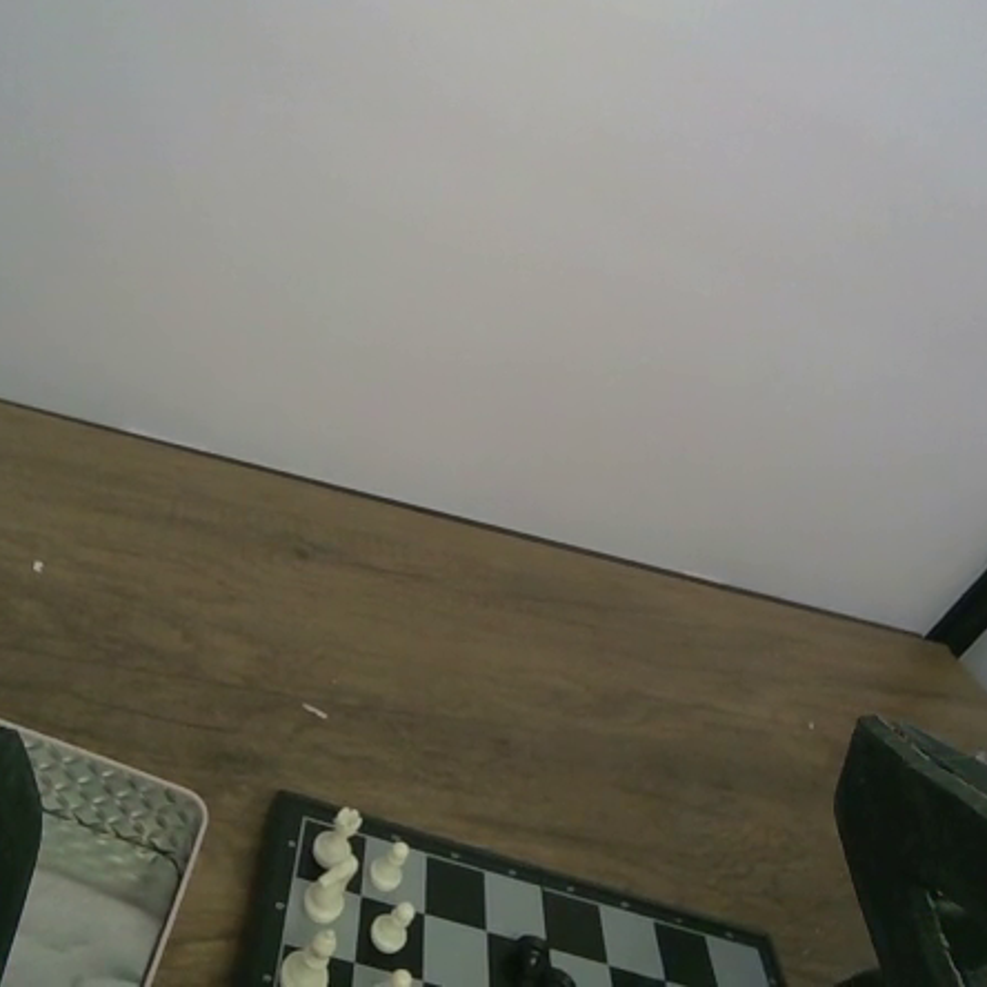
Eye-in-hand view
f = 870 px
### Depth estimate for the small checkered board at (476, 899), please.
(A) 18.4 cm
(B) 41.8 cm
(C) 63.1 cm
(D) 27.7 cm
B

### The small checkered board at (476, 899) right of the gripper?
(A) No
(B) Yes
B

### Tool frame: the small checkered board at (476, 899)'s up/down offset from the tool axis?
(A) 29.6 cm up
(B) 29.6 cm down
B

